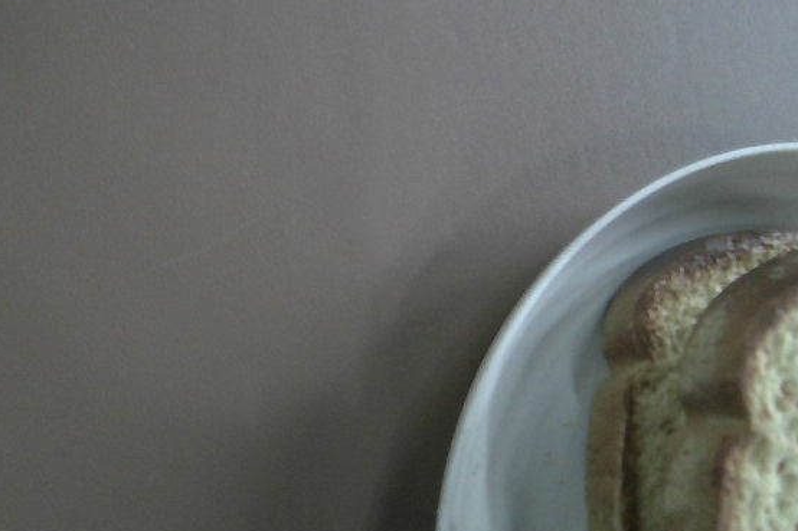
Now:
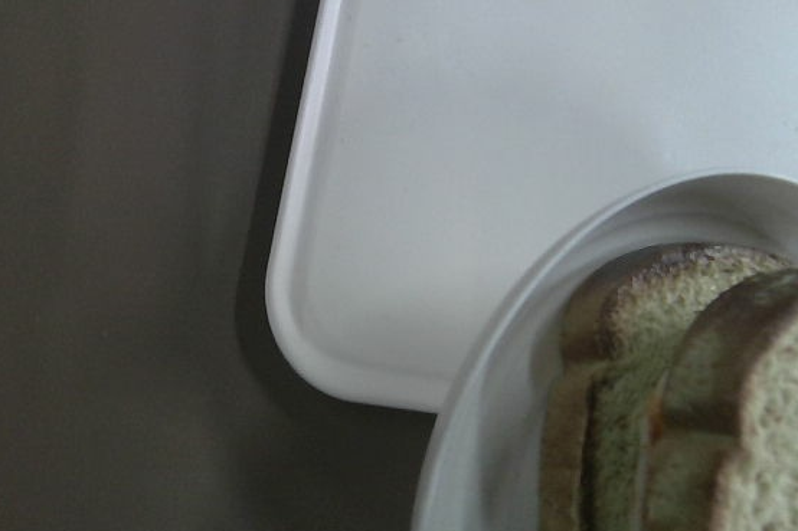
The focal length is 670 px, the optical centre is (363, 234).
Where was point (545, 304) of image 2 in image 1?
moved
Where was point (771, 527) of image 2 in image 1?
moved
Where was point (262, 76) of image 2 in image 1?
out of view
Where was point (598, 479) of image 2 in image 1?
moved
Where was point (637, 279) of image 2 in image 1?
moved
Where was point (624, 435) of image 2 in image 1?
moved
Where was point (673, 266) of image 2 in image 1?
moved
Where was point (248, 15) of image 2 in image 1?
out of view
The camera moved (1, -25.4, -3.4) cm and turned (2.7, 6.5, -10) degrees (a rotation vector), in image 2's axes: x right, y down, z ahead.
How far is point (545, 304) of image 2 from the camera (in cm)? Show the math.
Same point in image 1: it moved, so can't triangulate
Estimated depth: about 17.5 cm
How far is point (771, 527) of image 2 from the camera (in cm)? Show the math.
Same point in image 1: it moved, so can't triangulate
Estimated depth: about 12.7 cm
